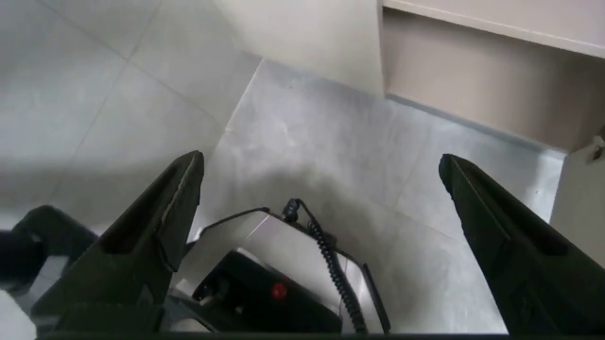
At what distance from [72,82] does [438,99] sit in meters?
0.726

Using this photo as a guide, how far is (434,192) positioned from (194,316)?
24.39 inches

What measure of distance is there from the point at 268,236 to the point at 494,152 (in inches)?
22.76

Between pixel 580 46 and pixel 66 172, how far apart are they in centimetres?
85.4

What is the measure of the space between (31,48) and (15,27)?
33 mm

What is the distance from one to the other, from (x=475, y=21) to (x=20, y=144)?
73.6cm

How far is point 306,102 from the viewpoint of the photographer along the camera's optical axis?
899 millimetres

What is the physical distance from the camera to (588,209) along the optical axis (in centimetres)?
48.3

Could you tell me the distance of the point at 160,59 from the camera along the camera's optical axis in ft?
2.156

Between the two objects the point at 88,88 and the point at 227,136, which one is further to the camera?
the point at 227,136

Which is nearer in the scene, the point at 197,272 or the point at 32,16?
the point at 32,16

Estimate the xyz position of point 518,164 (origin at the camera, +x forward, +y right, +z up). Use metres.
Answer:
(0.730, 0.518, 0.013)

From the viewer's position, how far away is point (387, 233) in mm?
795

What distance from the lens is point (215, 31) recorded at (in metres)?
0.735

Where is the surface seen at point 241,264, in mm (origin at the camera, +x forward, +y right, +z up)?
(620, -120, -191)

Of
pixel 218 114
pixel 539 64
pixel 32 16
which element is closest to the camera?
pixel 32 16

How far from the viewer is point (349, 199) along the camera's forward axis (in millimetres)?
832

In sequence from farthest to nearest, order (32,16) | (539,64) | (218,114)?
(218,114) > (539,64) > (32,16)

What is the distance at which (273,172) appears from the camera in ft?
2.961

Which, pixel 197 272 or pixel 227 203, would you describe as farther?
pixel 227 203

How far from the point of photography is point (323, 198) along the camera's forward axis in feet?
2.792

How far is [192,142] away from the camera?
2.854 ft

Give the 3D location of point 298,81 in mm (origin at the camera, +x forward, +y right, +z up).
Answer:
(911, -9, 262)
